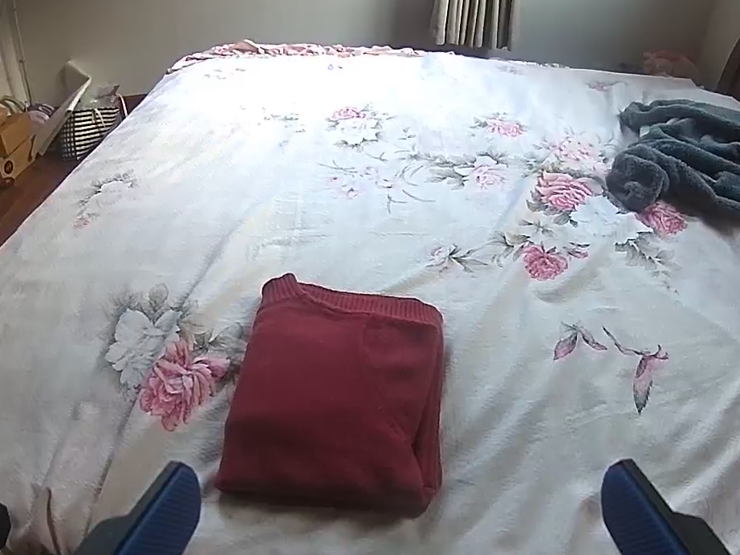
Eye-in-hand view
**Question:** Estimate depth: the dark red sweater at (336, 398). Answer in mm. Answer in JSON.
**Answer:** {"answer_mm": 543}

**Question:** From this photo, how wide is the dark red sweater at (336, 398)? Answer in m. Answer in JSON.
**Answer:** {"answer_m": 0.239}

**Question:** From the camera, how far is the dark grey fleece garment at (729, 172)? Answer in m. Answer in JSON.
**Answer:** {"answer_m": 0.856}

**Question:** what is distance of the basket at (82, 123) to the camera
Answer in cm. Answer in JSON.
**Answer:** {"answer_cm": 176.5}

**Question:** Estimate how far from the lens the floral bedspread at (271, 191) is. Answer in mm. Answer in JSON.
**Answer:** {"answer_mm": 885}

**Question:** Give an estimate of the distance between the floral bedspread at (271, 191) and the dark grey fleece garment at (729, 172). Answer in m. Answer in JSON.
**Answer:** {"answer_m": 0.970}

